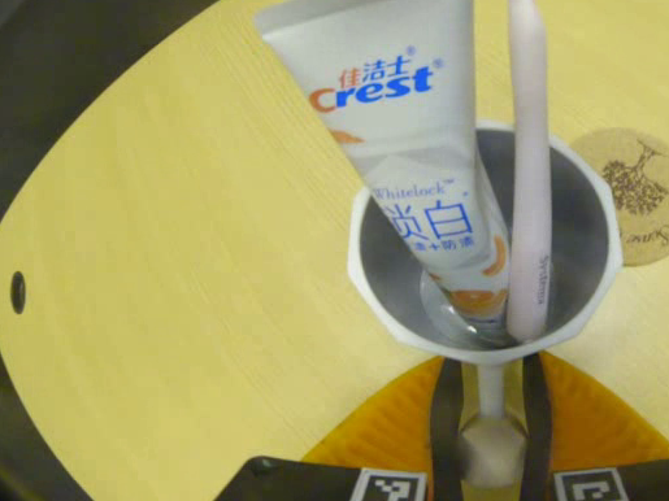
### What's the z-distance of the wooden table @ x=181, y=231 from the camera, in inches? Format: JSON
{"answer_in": 14.0}

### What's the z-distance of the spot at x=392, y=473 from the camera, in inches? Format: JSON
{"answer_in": 3.1}

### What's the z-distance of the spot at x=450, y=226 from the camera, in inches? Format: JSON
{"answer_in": 3.8}

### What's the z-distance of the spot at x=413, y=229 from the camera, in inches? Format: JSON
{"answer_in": 3.9}

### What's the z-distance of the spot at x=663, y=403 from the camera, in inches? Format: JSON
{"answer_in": 6.4}

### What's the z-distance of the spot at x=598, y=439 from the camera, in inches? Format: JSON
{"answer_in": 3.0}

